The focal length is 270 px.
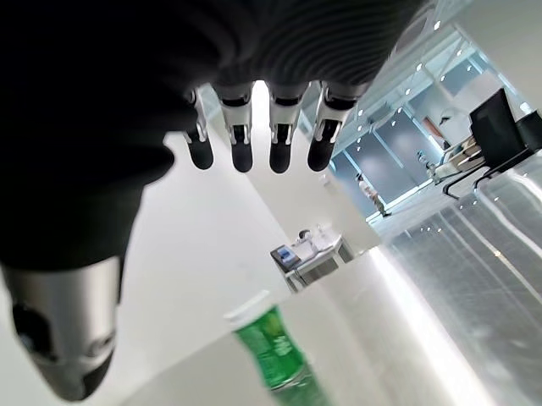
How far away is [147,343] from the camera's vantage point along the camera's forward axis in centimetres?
70.9

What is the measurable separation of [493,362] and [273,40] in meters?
0.32

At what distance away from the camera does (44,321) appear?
0.178 feet

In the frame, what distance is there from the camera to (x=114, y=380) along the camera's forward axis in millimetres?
600

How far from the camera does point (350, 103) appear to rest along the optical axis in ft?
0.40

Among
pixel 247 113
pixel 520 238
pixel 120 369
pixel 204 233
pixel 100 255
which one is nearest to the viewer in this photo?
pixel 100 255

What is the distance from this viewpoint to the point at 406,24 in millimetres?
68

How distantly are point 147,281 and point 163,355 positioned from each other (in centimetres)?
21.9

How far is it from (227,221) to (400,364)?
4.018 ft

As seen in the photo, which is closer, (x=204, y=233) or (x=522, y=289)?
(x=522, y=289)

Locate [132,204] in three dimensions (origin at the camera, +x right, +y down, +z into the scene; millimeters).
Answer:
(-27, -3, 58)

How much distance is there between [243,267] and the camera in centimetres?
134.0

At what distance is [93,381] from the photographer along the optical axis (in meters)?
0.07

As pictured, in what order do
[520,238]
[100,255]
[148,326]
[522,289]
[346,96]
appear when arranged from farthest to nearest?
[148,326] > [520,238] > [522,289] > [346,96] > [100,255]

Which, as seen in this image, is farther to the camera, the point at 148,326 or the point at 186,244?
the point at 186,244

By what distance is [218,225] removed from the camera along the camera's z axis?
4.439ft

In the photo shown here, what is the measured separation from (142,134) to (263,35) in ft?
0.12

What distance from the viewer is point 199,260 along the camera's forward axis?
108.8 centimetres

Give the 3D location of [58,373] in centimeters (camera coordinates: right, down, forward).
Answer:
(-4.5, 3.6, 6.0)

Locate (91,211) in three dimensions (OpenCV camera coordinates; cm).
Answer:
(-3.3, -0.1, 5.3)

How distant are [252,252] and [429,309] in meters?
1.21

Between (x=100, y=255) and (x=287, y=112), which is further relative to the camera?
(x=287, y=112)

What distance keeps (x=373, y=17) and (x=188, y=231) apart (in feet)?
3.67
